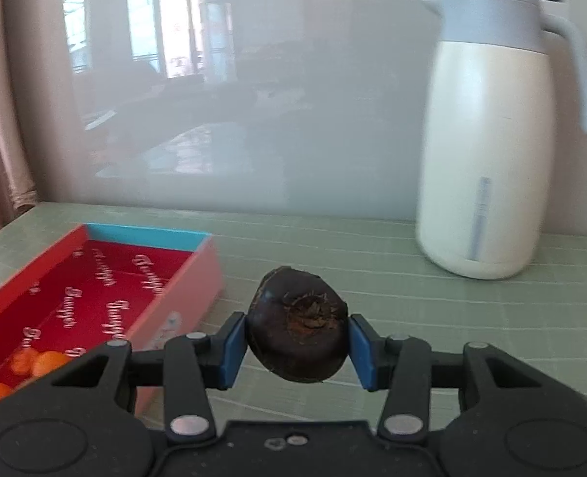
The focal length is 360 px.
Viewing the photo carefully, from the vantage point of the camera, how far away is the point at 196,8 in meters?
0.401

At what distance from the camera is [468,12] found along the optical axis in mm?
229

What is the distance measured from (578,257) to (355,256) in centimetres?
26.2

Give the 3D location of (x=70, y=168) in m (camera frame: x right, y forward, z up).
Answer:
(-0.436, 0.607, 0.136)

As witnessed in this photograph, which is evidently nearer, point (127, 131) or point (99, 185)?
point (127, 131)

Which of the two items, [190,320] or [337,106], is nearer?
[190,320]

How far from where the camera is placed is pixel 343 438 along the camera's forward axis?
55mm

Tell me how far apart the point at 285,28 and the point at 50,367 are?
419 millimetres

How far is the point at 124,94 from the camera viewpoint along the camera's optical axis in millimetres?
495

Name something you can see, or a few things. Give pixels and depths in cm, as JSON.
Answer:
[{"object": "red-lined box", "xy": [78, 290], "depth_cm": 34.1}, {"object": "dark round fruit", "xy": [298, 325], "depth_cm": 11.6}]

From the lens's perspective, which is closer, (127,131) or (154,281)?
(154,281)

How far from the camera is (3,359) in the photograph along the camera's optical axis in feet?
0.787

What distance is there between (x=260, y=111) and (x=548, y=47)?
1.203 ft

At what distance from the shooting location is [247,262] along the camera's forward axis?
37.8 centimetres

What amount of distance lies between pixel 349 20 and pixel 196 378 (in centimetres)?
40.7

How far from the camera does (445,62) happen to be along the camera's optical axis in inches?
10.48

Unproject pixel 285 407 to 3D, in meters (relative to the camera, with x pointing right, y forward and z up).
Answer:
(-0.005, 0.220, -0.110)

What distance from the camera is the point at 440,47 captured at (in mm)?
272
